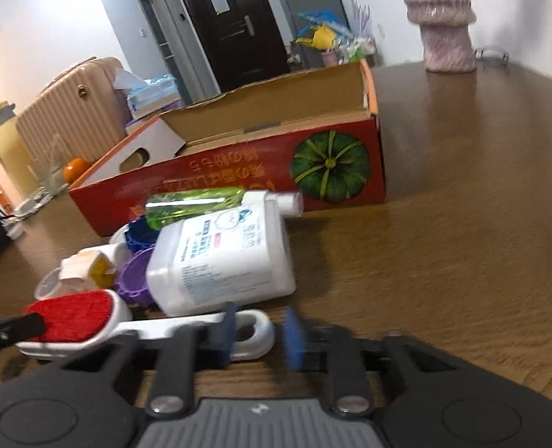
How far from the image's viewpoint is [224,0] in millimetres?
3764

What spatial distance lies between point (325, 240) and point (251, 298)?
2.79 inches

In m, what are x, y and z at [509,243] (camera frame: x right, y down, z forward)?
(0.150, 0.010, 0.162)

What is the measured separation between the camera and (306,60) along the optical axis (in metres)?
2.850

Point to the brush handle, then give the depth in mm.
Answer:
(252, 328), 159 mm

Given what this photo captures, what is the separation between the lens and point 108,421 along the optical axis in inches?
1.73

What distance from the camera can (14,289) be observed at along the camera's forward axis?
12.63 inches

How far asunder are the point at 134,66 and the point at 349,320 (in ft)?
10.193

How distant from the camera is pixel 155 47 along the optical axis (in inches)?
115.70

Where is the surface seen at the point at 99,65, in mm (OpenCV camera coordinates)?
(-377, -352, 546)

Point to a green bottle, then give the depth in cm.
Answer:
[197, 203], 23.3 cm

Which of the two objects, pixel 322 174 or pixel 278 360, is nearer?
pixel 278 360

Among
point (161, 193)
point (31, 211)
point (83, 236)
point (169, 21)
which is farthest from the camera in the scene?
point (169, 21)

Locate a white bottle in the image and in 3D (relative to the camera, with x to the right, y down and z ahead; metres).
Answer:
[226,258], at (-0.027, 0.019, 0.169)

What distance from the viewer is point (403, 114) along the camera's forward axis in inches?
14.18

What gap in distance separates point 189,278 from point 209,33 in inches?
195.33

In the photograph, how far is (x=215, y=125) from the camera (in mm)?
465

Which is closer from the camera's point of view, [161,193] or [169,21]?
[161,193]

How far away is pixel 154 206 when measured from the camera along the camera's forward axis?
24.5 cm

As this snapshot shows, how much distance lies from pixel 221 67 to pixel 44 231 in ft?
15.260
